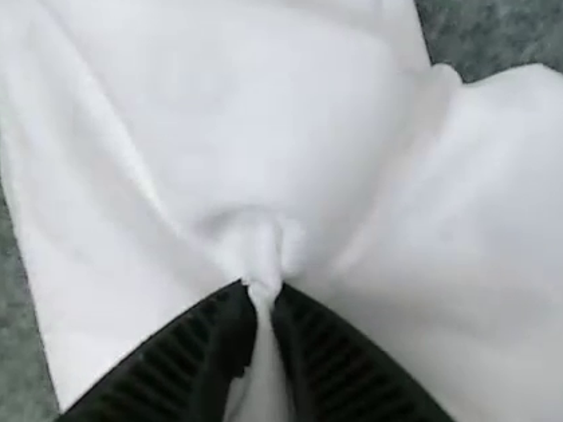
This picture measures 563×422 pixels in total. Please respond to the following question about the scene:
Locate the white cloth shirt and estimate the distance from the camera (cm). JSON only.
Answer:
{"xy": [193, 98], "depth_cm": 12.8}

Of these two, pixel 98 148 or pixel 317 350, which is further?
pixel 98 148

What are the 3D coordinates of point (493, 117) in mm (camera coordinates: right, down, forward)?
(44, -19, 128)

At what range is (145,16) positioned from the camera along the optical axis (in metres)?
0.123

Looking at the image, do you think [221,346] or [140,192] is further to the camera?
[140,192]

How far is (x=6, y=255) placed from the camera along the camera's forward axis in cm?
15.2

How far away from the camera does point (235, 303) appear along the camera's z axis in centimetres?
12.6

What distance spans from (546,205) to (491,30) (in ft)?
0.131

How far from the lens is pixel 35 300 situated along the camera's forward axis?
0.150 metres

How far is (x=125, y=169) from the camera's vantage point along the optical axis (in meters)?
0.134

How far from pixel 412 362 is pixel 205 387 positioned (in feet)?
0.188

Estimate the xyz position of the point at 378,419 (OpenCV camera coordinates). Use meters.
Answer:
(0.015, 0.032, 0.092)

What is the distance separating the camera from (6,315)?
159mm

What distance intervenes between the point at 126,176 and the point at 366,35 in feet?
0.194

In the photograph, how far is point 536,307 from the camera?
141mm

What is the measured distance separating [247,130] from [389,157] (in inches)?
1.22

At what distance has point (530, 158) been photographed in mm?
131
